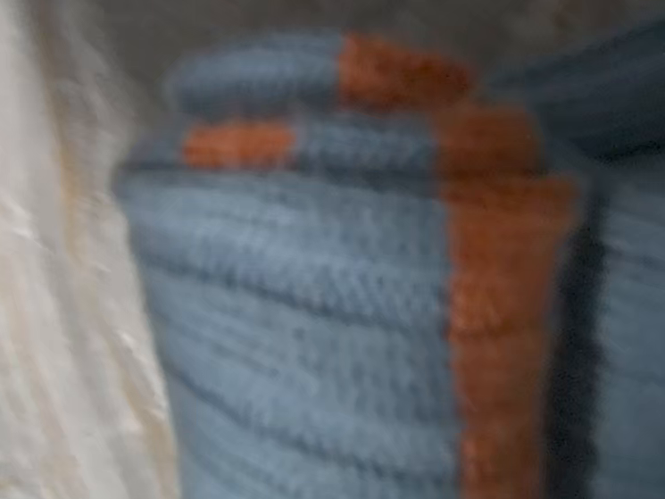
[request] If I'm looking through this camera, how far away is the surface at (78, 31)? Roughly is fine.
[reply] 94 millimetres
[request] How far would I have to move to get from the surface at (72, 412) to the surface at (78, 31) in a straight line? Roughly is fine.
[reply] 75 millimetres
[request] What's the depth to the surface at (4, 39)? Roughly is fine.
[reply] 103 millimetres
[request] How far from the surface at (4, 39) is the surface at (27, 220)? Roughly is fine.
[reply] 32 millimetres
[request] Where along the depth axis is the surface at (27, 220), counting from the camera? Roughly is fine.
[reply] 116 millimetres
